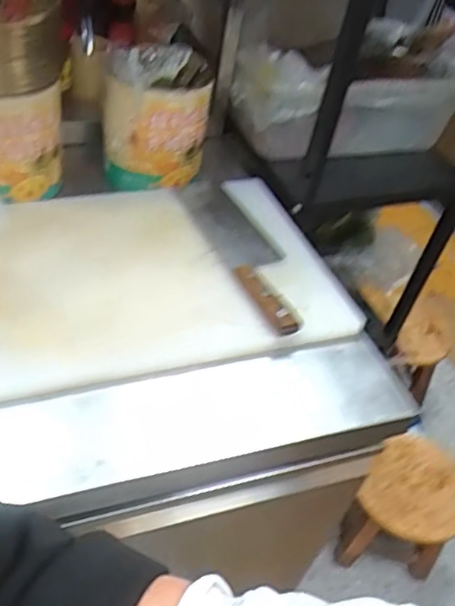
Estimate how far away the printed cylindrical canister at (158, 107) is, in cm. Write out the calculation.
Opposite edges: (158, 42), (158, 188)
True span ≈ 21.2 cm
Apparent span = 188 - 42 = 146 px
Focal length ≈ 600 px
Distance from the camera = focal length × true span / apparent span = 600 × 21.2 / 146 = 87.1 cm
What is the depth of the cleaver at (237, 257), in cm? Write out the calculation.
Opposite edges: (194, 182), (301, 328)
True span ≈ 24.3 cm
Apparent span = √((301 - 194)² + (328 - 182)²) = 181 px
Distance from the camera = focal length × true span / apparent span = 600 × 24.3 / 181 = 80.6 cm
